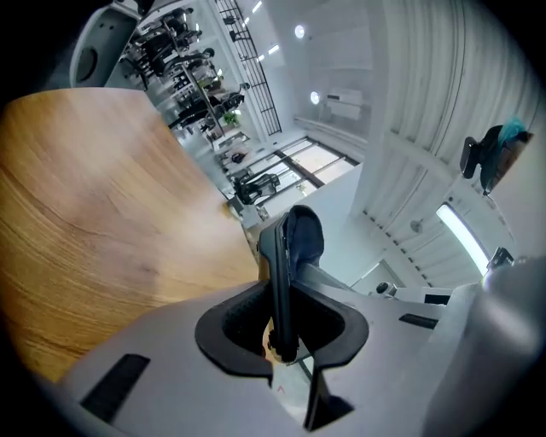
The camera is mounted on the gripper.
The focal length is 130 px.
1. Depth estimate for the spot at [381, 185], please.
185.4 centimetres.
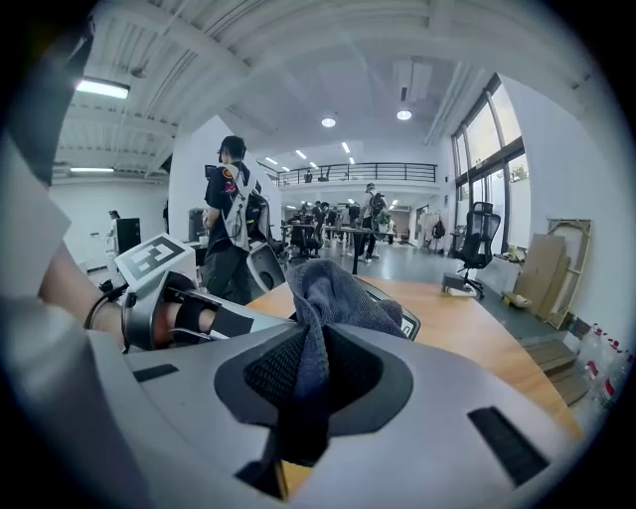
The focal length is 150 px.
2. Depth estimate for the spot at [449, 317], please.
43.4 centimetres.
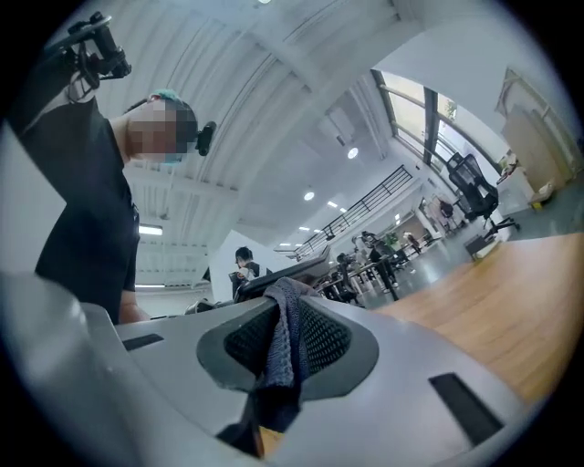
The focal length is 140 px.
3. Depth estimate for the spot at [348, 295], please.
225.6 centimetres.
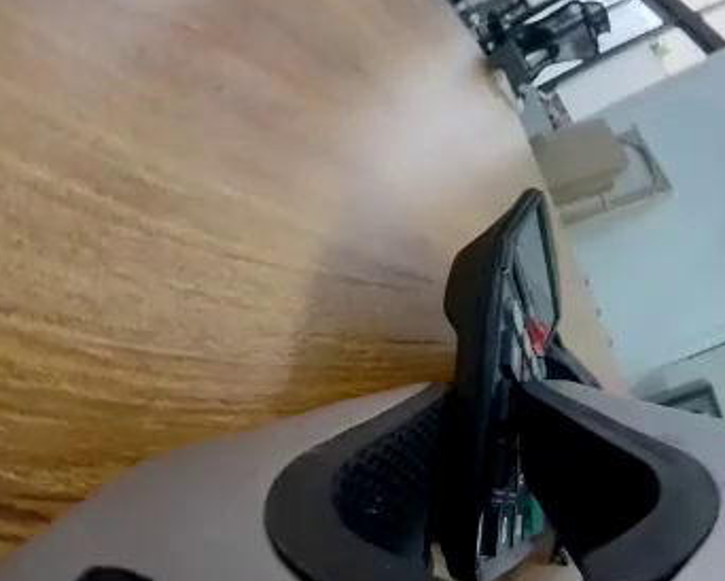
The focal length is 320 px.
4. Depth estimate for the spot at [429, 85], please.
28.5 centimetres.
